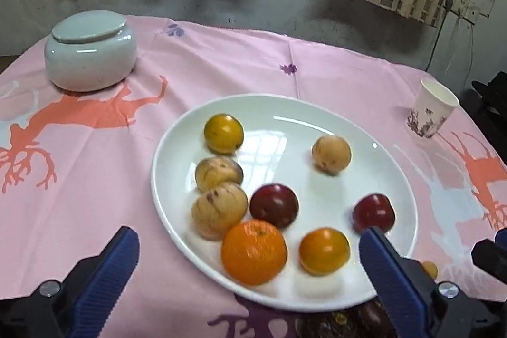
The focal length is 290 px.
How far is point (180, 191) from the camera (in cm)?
25.1
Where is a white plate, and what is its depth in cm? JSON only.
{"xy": [281, 127], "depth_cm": 34.4}
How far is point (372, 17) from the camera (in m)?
0.97
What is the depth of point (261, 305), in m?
0.19
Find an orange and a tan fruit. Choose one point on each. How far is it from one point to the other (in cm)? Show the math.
Orange: at (254, 249), depth ≈ 18.3 cm
Tan fruit: at (220, 209), depth ≈ 19.9 cm
Difference in the image plane ≈ 3.4 cm
Depth difference = 19.9 − 18.3 = 1.6 cm
Distance = √(difference in the image plane² + depth difference²) = √(3.4² + 1.6²) = 3.8 cm
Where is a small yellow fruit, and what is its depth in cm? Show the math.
Location: (331, 151)
Opposite edges: (323, 170), (340, 137)
Size in pixels = √((340 − 323)² + (170 − 137)²) = 37 px
Physical size ≈ 4.0 cm
Distance from the camera = focal length × physical size ÷ size in pixels = 290 × 4.0 ÷ 37 = 31.4 cm
